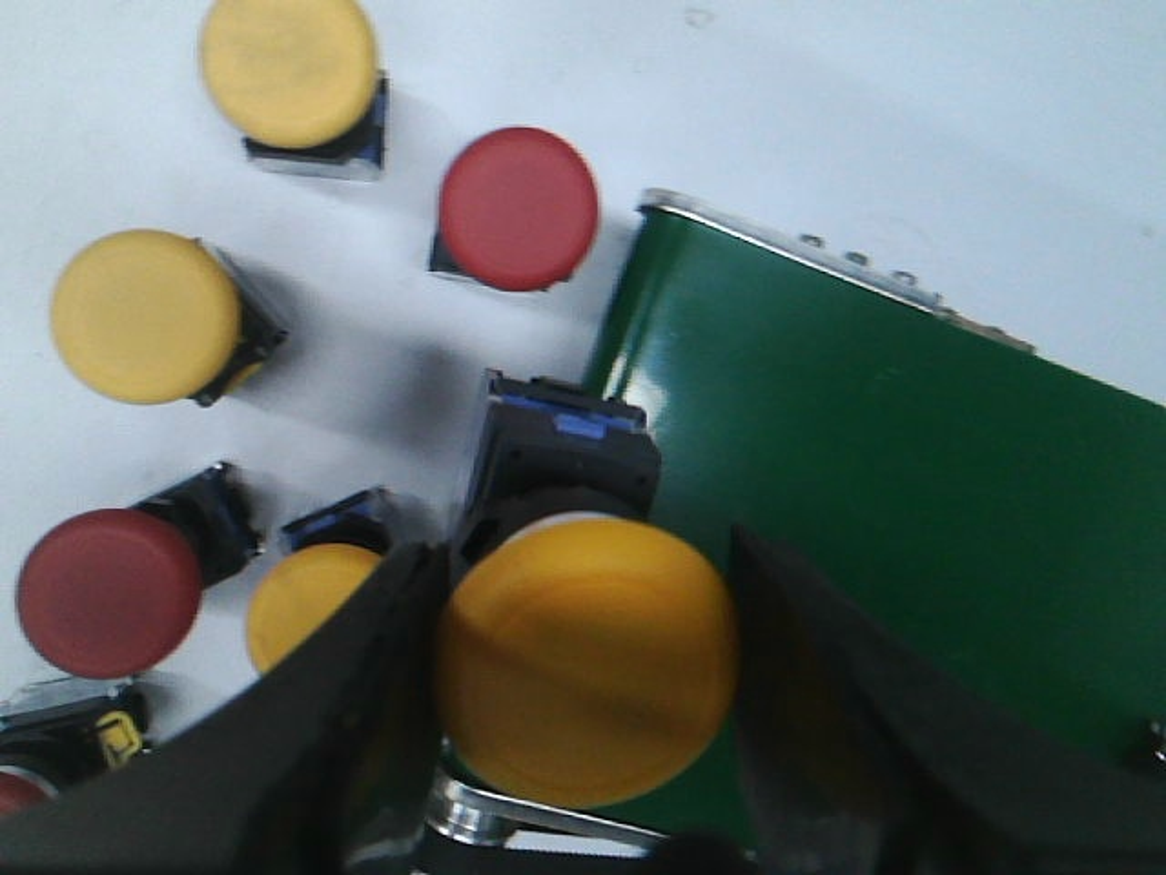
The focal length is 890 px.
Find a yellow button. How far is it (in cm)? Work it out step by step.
Pixel: (148, 318)
Edges: (145, 230), (145, 401)
Span in pixels = 401 - 230 = 171 px
True span ≈ 3.7 cm
Depth = focal length * true span / span in pixels = 890 * 3.7 / 171 = 19.3 cm
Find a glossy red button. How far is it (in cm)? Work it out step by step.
Pixel: (520, 201)
Edges: (519, 128), (519, 290)
Span in pixels = 290 - 128 = 162 px
True span ≈ 3.7 cm
Depth = focal length * true span / span in pixels = 890 * 3.7 / 162 = 20.3 cm
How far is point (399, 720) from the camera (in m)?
0.095
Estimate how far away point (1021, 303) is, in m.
0.314
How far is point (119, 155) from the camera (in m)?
0.260
